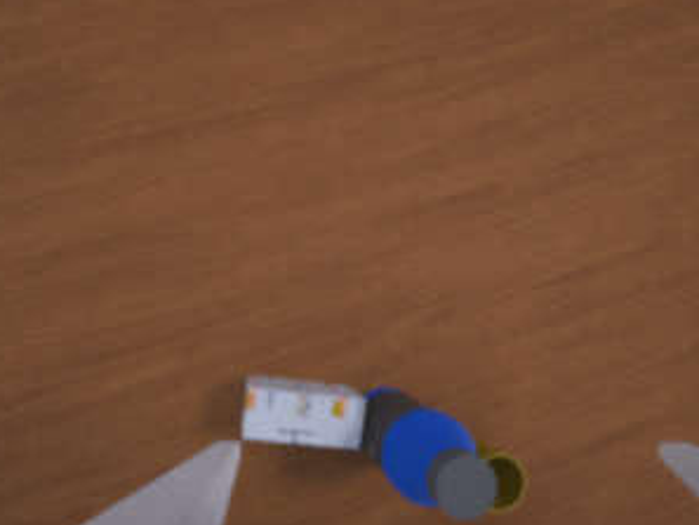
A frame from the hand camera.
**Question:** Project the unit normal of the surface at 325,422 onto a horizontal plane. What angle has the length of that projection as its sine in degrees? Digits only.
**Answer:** 0

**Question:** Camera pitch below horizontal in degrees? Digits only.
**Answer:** 77

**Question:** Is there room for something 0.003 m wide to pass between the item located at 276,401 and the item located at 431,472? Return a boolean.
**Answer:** True

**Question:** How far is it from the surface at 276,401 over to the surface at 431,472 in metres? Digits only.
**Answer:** 0.103

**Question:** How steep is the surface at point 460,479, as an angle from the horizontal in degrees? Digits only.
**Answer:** 0

